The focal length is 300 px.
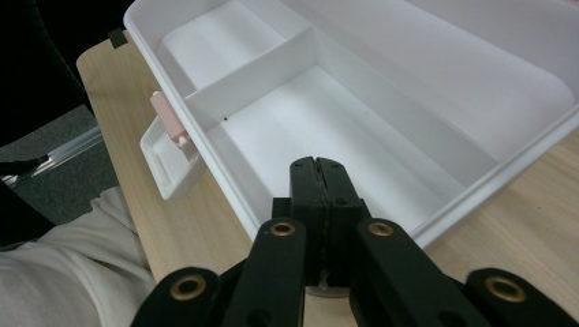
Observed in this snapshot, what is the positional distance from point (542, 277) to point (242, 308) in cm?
22.1

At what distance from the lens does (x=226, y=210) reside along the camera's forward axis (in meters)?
0.25

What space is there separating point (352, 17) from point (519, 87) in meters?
0.10

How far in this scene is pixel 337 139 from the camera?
0.14 metres

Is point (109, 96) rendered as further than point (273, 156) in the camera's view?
Yes

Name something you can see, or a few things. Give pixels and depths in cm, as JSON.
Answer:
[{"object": "pale sleeve", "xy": [60, 273], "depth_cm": 27.1}]

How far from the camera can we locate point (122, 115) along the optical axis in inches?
13.24

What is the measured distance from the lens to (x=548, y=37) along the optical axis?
12.9 cm

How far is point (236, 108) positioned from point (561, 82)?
151 millimetres

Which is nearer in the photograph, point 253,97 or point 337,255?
point 337,255

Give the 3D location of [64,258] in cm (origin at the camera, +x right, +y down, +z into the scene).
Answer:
(-22.0, 9.4, 28.9)

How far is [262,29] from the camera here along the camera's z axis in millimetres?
194

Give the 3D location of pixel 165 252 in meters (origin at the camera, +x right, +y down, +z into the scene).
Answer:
(-0.099, 0.073, 0.238)

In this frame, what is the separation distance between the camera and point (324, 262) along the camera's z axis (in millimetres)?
80

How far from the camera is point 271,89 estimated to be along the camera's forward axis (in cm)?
16.1

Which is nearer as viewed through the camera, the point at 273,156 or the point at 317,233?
the point at 317,233

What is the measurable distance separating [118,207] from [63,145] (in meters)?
1.16

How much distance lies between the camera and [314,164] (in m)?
0.11
